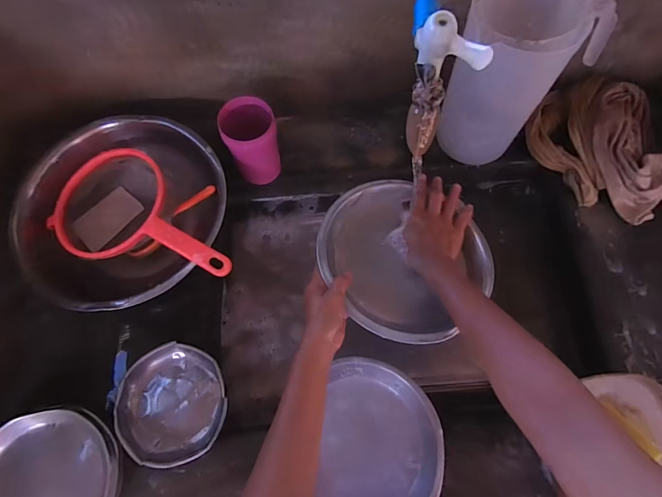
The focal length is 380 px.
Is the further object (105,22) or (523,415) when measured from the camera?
(105,22)

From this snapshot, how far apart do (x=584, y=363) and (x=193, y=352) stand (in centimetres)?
65.4

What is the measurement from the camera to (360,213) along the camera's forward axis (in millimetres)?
530

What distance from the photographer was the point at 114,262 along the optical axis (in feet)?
2.02

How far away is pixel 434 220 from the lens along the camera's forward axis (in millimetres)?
522

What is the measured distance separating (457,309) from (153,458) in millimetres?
460

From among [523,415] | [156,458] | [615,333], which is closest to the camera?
[523,415]

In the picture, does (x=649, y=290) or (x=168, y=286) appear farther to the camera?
(x=649, y=290)

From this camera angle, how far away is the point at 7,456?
0.53 m

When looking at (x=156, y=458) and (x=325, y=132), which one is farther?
(x=325, y=132)

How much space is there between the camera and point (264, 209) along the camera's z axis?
0.76 metres

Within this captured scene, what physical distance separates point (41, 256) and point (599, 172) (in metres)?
0.93

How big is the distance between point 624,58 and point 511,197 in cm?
29.1

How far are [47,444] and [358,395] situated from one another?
457 mm

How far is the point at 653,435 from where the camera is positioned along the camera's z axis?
49.9 cm

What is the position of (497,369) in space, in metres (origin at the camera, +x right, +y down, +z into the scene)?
(0.172, 0.125, 0.390)

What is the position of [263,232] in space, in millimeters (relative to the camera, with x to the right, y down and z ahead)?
(-133, -32, 744)

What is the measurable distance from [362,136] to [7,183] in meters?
0.65

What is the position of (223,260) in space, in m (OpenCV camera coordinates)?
(-0.154, 0.017, 0.541)

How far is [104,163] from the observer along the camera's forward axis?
0.65 meters

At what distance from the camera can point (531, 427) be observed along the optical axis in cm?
35.8

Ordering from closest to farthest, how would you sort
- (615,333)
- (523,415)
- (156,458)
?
(523,415) < (156,458) < (615,333)

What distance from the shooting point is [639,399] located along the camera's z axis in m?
0.51
